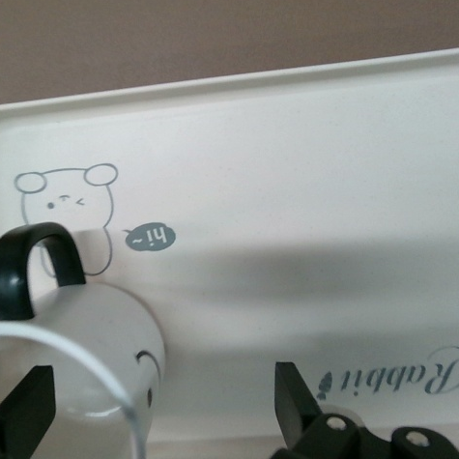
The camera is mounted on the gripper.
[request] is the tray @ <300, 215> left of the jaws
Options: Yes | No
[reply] No
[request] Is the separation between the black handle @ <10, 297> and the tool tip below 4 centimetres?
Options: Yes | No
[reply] No
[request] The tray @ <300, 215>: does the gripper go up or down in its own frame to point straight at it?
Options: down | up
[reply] up
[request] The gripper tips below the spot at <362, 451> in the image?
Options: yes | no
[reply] no
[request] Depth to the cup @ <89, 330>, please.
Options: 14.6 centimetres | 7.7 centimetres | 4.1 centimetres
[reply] 14.6 centimetres
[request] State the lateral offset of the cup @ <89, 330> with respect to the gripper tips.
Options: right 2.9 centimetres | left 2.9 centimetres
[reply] left 2.9 centimetres
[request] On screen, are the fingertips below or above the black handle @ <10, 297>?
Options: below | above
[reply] below
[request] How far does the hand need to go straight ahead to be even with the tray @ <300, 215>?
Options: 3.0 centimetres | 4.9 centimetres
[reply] 4.9 centimetres
